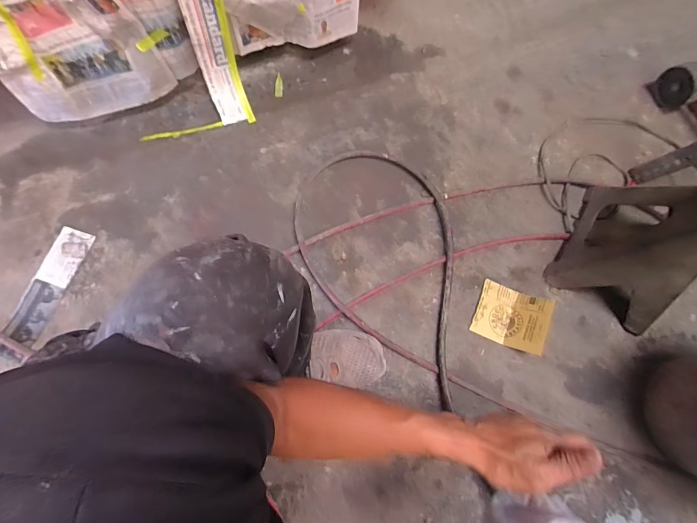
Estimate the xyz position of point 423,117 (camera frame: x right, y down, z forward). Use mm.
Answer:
(179, -348, 837)

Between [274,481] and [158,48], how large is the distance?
921 millimetres

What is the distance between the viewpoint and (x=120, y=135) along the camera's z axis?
2.833ft

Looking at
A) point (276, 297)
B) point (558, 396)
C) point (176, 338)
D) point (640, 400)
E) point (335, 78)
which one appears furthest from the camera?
point (335, 78)

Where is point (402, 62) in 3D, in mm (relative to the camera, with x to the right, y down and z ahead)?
(146, -539, 941)

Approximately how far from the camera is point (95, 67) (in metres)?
0.77

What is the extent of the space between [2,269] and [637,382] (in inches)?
47.69

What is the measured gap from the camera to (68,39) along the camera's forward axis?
0.72 m

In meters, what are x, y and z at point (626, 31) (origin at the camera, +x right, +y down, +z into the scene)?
(0.723, -0.598, 0.905)

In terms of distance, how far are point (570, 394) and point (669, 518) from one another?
8.40 inches

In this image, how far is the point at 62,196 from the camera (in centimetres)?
78.9

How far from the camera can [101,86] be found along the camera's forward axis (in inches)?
31.60

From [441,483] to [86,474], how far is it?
0.65 meters

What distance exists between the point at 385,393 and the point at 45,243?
0.77 meters

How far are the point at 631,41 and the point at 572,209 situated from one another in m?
0.51

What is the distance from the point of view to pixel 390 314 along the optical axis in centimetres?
70.6

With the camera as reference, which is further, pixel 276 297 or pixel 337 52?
pixel 337 52

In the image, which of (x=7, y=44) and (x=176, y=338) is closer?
(x=176, y=338)

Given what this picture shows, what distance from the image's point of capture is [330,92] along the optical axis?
0.91m

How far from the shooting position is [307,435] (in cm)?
32.9

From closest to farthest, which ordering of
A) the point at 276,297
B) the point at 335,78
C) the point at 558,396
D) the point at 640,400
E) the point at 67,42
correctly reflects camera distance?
1. the point at 276,297
2. the point at 640,400
3. the point at 558,396
4. the point at 67,42
5. the point at 335,78

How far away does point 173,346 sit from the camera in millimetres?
233

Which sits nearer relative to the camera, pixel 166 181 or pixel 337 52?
pixel 166 181
